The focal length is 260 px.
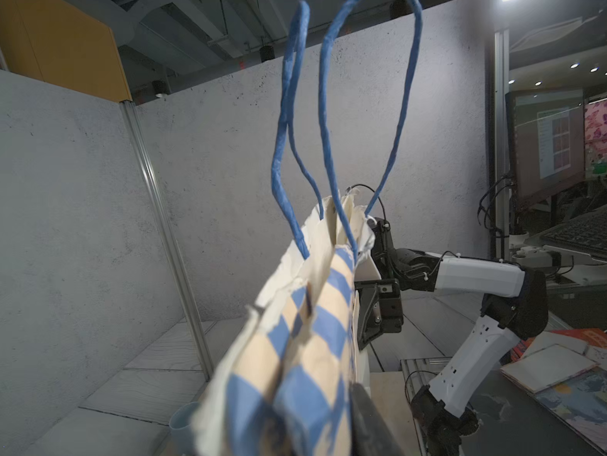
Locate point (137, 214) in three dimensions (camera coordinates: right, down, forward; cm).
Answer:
(-51.2, -3.5, 80.6)

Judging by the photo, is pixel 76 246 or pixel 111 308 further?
pixel 111 308

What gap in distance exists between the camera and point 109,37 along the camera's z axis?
1.298 m

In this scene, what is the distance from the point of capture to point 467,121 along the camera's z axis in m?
0.669

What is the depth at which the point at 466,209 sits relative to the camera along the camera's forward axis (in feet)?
2.338

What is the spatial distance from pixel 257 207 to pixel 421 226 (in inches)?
19.41

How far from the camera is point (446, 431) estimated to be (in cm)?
49.4

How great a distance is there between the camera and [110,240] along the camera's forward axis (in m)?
0.716

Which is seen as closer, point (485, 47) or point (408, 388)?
point (485, 47)

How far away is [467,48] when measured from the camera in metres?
0.637

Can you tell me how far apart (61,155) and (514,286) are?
995 millimetres

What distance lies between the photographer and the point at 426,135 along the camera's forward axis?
2.272 feet

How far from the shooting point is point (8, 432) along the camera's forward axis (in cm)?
46.9

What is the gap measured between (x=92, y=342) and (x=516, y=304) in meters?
0.934

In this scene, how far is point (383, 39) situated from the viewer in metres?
0.666

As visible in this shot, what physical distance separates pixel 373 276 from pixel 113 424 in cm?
72.4

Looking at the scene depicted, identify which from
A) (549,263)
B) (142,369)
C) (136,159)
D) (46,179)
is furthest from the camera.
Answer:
(136,159)

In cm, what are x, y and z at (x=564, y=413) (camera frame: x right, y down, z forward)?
(59.0, 39.1, 55.6)

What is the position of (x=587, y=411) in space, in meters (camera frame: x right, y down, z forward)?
(0.632, 0.382, 0.547)

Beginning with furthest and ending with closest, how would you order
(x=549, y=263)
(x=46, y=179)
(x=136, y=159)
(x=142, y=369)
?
(x=136, y=159), (x=142, y=369), (x=549, y=263), (x=46, y=179)

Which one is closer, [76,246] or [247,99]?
[76,246]

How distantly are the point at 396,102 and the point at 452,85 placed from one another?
5.19 inches

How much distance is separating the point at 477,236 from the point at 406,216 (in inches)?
7.92
